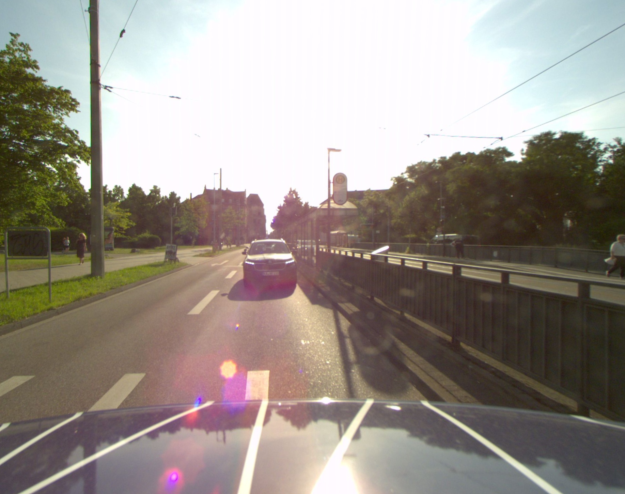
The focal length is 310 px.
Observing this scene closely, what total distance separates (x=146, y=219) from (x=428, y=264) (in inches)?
2305

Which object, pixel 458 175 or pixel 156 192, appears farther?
pixel 156 192

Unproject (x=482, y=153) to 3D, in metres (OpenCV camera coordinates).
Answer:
(16.81, -9.44, 34.45)

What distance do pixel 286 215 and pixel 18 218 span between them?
19898 mm

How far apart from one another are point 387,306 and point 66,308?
7.17 meters

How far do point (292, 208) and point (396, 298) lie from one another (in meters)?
23.4

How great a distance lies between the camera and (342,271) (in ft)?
29.7

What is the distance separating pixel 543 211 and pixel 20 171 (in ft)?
140

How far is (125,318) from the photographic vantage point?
633 centimetres

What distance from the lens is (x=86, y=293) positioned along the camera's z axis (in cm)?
819

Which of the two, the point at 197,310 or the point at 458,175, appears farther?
the point at 458,175

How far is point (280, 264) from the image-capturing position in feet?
32.7

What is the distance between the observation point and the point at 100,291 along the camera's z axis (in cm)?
868

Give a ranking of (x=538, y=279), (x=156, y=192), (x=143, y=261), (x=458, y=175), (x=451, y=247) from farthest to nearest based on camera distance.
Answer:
(x=156, y=192) > (x=458, y=175) > (x=451, y=247) > (x=143, y=261) > (x=538, y=279)

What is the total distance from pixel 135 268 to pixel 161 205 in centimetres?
5521

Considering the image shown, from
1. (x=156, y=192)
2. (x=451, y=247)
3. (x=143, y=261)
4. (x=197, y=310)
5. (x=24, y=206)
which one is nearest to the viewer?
(x=197, y=310)

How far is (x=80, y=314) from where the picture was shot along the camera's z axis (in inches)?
263

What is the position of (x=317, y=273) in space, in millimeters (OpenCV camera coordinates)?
(82, 1074, 12879)

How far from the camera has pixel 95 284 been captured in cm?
981

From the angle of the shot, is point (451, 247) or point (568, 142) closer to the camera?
point (451, 247)

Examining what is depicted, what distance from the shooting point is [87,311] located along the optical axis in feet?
22.6

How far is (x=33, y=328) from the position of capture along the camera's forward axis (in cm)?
527

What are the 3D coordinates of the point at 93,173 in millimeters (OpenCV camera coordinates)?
(-7874, -2614, 9997)
